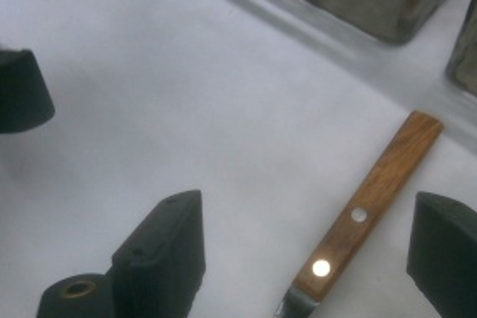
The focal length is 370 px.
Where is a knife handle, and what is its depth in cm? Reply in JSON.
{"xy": [410, 144], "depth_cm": 15.8}
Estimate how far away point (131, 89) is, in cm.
21.1
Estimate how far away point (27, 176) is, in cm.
20.0
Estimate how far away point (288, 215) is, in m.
0.169
